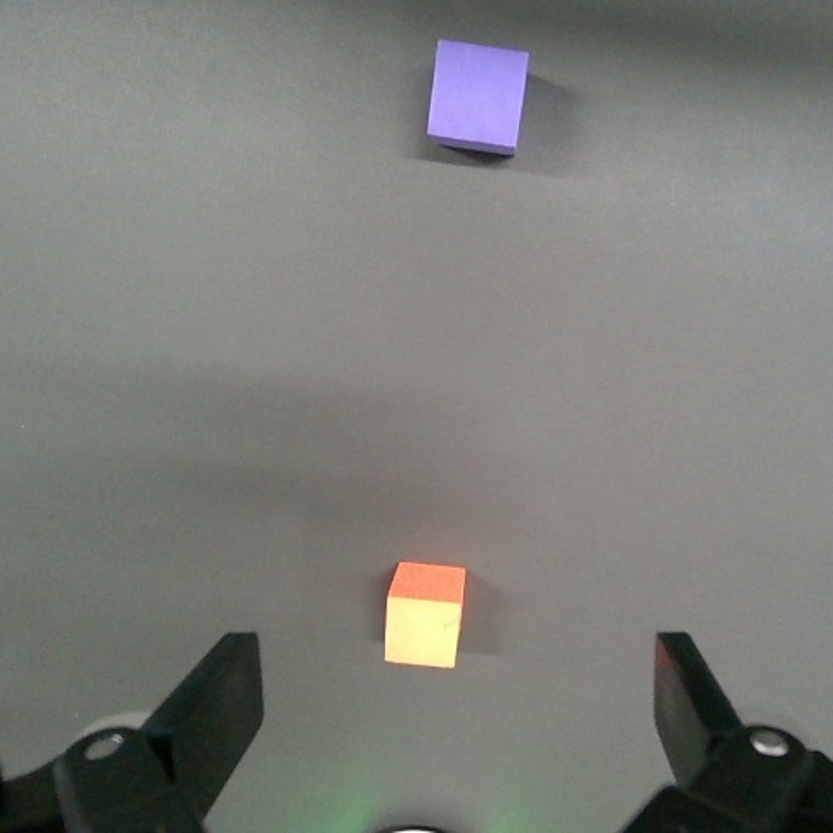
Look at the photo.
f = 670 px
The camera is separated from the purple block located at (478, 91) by 449 mm.
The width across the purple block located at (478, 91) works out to 61 mm.
